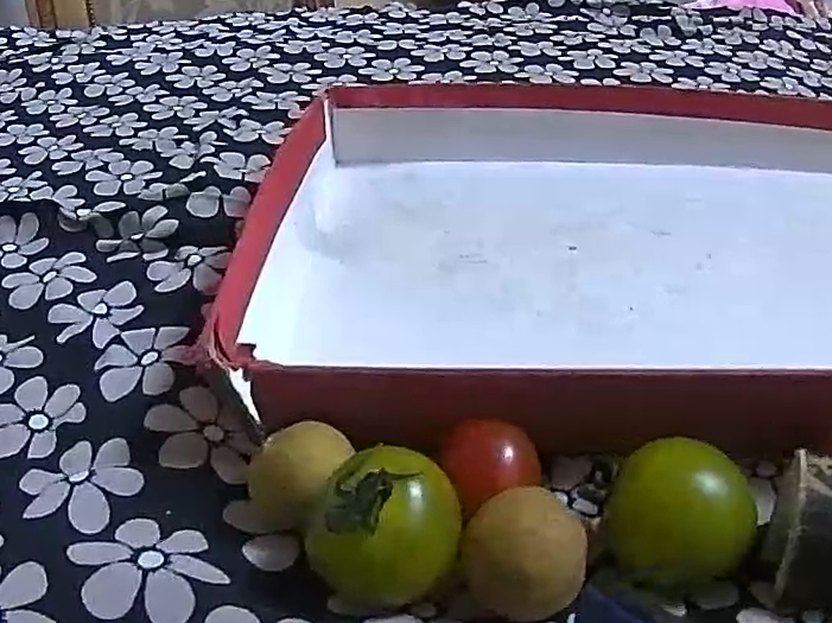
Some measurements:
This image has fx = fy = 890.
Could you tell me the width of the green fruit seen at (x=381, y=532)? (Unit: inches) Digits only.

1.3

Compute the depth of the yellow fruit seen at (x=526, y=547) in camera coordinates. (Unit: inches) Digits only.

6.7

Report the depth value at the green fruit seen at (x=381, y=532). (Unit: inches) Digits only.

6.8

